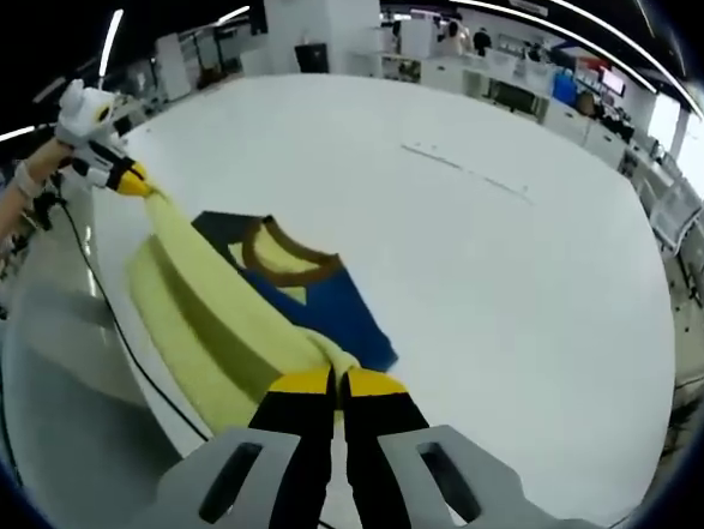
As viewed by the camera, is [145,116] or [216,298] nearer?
[216,298]

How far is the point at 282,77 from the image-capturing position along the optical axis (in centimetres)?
110.2

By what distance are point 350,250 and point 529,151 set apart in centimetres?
55.3

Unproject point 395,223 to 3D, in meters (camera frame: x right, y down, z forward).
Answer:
(0.056, -0.052, 0.322)

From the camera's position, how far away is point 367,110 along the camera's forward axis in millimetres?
604

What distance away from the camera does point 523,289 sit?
0.251 m

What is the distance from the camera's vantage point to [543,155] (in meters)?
0.474

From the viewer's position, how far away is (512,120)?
0.625 m

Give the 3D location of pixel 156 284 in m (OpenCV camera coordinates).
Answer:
(-0.254, 0.029, 0.260)

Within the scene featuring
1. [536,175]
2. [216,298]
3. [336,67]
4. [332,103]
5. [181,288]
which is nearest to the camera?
[216,298]

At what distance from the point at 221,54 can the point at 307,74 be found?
16.829ft

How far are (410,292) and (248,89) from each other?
1.314 metres

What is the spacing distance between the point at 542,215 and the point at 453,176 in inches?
6.74

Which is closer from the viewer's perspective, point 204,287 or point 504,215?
point 204,287

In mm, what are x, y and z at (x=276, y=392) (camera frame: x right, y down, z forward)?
(-28, 49, 85)

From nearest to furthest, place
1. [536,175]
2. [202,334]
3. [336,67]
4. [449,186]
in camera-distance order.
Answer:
[202,334]
[449,186]
[536,175]
[336,67]

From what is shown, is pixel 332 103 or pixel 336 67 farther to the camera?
pixel 336 67

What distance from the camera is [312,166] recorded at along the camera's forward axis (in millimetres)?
419

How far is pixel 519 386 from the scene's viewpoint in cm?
18.5

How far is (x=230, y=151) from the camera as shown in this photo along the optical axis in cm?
49.2

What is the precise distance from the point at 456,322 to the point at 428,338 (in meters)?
0.035

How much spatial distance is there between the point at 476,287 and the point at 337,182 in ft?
0.837

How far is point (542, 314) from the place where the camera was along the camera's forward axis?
228 mm
